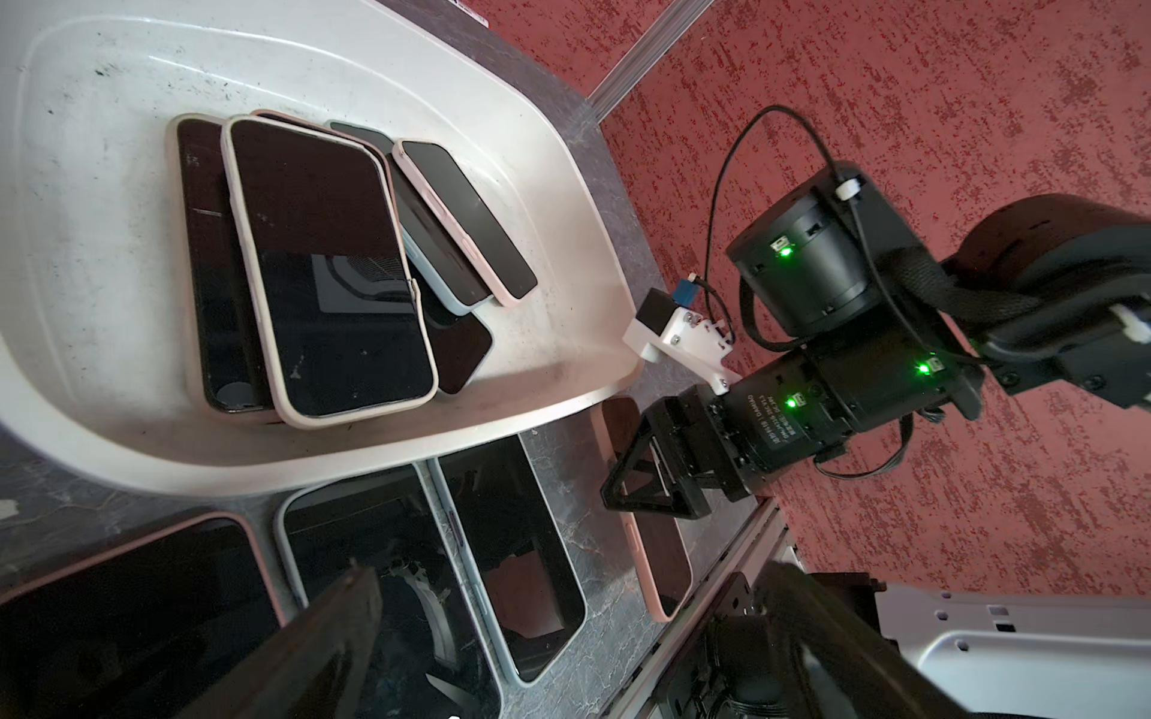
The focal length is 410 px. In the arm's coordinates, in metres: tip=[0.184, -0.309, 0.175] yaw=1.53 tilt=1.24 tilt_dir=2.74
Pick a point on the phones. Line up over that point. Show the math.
Phones: pixel (511, 547)
Going straight down, the gripper lands at: (330, 623)
Error right in the picture ≈ 0.097 m
Error up in the picture ≈ 0.044 m
Picture right, in the arm's axes = (cos(yaw), sin(yaw)) = (cos(1.53), sin(1.53)) = (0.041, 0.999)
Picture up, in the arm's axes = (-sin(yaw), cos(yaw)) = (-0.999, 0.041)
Move = error right * picture right + error up * picture up = 0.097 * (0.041, 0.999) + 0.044 * (-0.999, 0.041) = (-0.040, 0.099) m
New position = tip + move = (0.184, -0.309) + (-0.040, 0.099) = (0.144, -0.210) m
Distance to move = sqrt((-0.040)^2 + 0.099^2) = 0.107 m
Lined up before the move (within 0.02 m)? 0.107 >= 0.02, so no
